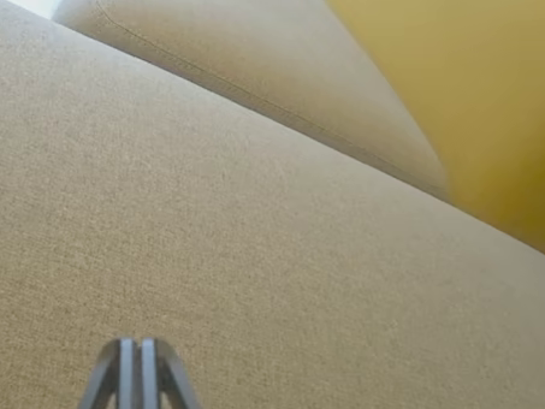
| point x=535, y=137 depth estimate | 34.6 inches |
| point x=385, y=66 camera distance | 51.7 inches |
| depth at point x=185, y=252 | 11.4 inches |
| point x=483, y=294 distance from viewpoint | 17.7 inches |
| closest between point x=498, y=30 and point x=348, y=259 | Point x=348, y=259 |
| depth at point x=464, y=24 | 45.1 inches |
